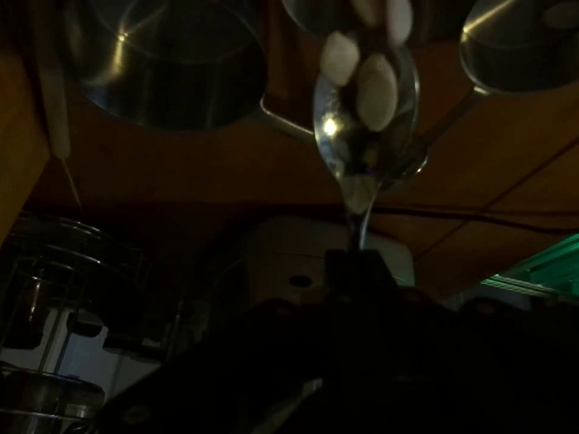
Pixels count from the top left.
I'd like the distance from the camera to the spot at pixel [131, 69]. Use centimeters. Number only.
21.2
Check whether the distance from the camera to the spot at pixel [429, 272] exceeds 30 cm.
Yes.
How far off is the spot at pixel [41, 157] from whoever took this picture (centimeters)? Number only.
30.1
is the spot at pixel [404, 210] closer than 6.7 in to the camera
No.
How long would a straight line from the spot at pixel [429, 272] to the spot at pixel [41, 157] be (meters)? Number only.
0.344
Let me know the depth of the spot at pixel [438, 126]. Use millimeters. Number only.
206
